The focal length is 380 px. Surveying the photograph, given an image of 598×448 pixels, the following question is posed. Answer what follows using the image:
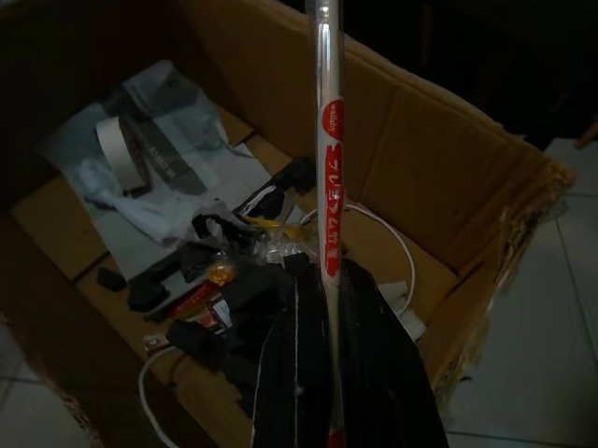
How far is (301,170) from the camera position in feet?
1.180

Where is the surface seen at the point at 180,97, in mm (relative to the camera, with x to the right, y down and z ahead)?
(-131, -132, 414)

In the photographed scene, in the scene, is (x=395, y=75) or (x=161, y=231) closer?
(x=395, y=75)

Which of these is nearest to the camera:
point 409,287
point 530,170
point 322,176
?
point 322,176

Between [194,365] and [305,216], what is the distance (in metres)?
0.159

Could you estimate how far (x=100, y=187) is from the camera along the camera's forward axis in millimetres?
367

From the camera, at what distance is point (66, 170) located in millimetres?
383

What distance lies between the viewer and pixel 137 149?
381 millimetres

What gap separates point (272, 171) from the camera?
40.0cm

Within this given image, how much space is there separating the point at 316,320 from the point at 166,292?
10.39 inches

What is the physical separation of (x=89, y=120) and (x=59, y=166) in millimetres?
56

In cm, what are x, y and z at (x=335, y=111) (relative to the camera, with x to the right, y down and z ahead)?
(0.8, -2.4, 8.5)

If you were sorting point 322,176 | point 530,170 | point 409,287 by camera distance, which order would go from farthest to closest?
point 409,287, point 530,170, point 322,176

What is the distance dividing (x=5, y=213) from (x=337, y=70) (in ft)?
1.310

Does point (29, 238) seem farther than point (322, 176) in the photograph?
Yes

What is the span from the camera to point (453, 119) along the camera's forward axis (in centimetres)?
23.7

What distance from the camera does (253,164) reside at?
0.405 m

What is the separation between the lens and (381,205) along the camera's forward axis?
0.347 m

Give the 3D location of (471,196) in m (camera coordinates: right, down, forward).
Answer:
(0.121, -0.015, 0.267)

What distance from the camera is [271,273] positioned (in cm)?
26.2

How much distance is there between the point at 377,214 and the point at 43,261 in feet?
0.998

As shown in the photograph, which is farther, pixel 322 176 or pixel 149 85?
pixel 149 85

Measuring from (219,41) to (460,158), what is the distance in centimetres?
25.6
